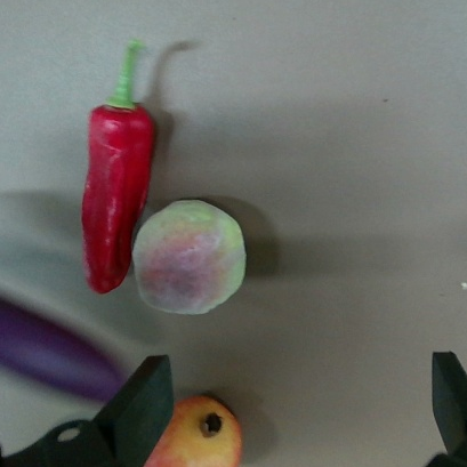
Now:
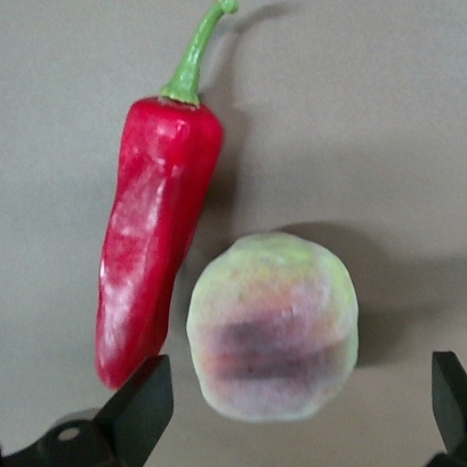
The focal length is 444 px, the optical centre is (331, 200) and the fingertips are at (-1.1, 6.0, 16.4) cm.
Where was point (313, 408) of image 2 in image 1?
[203, 306]
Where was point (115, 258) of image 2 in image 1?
[89, 210]
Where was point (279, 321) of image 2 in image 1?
[185, 254]
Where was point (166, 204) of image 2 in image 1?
[119, 177]
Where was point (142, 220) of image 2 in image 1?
[104, 186]
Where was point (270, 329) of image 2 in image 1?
[179, 258]
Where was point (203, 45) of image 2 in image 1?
[130, 70]
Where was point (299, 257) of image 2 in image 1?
[205, 217]
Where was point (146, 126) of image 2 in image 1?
[101, 124]
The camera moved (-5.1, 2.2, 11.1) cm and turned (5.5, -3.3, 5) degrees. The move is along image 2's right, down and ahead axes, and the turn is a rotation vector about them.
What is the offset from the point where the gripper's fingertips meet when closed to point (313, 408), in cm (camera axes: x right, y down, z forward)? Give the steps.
Same point in image 1: (203, 306)
Lens distortion: small
Corrected for the turn = (203, 306) rotated by (-5.5, 3.3, -5) degrees = (239, 360)
Disparity in x = 239 - 313 = -74 px
Pixels from centre = 239 - 331 = -92 px
Depth = (focal length * move right - pixels from centre * move ahead) / disparity = (444 * (-5.1) - (-92) * 11.1) / (-74) = (-2264.4 - (-1021.2)) / (-74) = -1243.2 / (-74) = 16.8 cm
Right of the camera = (x - centre x) * depth / focal length = (313 - 331) * 16.8 / 444 = -0.7 cm
Down from the camera = (y - centre y) * depth / focal length = (408 - 200) * 16.8 / 444 = 7.9 cm
Offset = (right, down, depth) - fingertips = (-0.7, 7.9, 16.8) - (-1.1, 6.0, 16.4) = (0.4, 1.9, 0.4) cm
Would the fingertips close on that exact spot? no
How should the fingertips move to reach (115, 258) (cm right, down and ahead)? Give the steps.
Same point in image 1: (89, 210)
Lens distortion: small, but the point shifts too little to triangulate reliably
Depth ~ 19.0 cm
Right of the camera = (x - centre x) * depth / focal length = (115 - 331) * 19.0 / 444 = -9.2 cm
Down from the camera = (y - centre y) * depth / focal length = (258 - 200) * 19.0 / 444 = 2.5 cm
Offset = (right, down, depth) - fingertips = (-9.2, 2.5, 19.0) - (-1.1, 6.0, 16.4) = (-8.1, -3.5, 2.6) cm
Would the fingertips close on that exact spot? no
